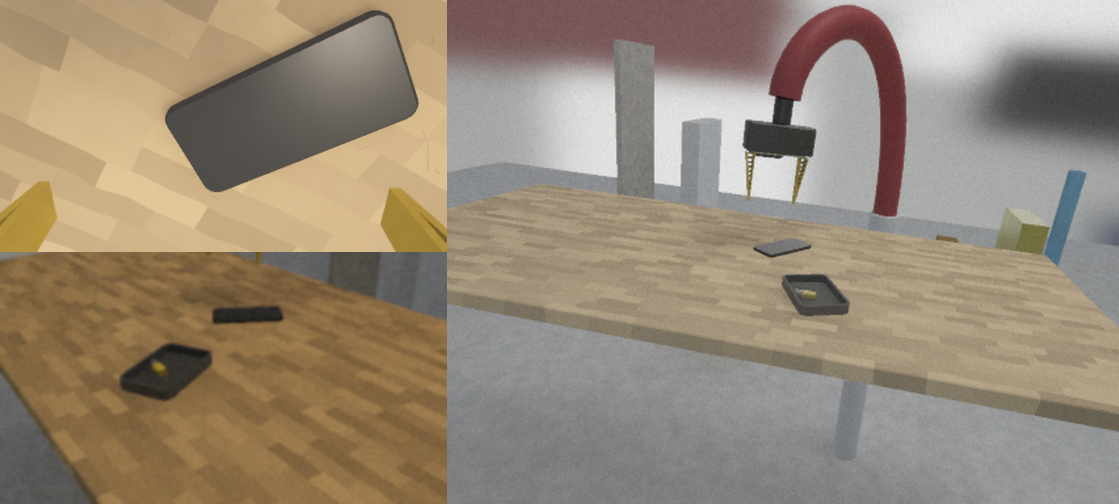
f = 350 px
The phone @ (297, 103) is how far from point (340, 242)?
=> 12.0 cm
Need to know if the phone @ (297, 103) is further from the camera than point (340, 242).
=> No
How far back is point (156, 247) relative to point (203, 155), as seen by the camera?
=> 4.6 cm
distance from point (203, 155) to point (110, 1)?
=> 10.7 cm
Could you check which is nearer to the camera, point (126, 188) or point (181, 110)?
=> Point (181, 110)
